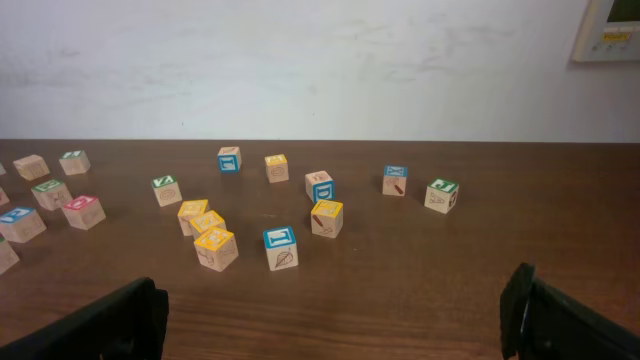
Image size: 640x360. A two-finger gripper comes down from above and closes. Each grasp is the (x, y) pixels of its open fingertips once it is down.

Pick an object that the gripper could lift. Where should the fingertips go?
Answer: [[262, 170], [295, 176]]

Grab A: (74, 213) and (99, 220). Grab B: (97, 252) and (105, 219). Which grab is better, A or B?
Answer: A

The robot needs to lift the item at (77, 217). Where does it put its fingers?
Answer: [[68, 229], [108, 208]]

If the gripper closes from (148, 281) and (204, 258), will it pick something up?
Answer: No

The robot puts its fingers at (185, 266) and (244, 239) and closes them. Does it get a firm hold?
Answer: Yes

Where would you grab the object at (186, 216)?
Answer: [[186, 246], [231, 228]]

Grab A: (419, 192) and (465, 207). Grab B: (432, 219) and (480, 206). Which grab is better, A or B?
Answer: A

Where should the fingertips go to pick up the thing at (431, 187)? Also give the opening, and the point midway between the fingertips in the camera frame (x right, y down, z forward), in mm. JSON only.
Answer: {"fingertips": [[421, 193], [460, 207]], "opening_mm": 54, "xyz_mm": [164, 29, 430]}

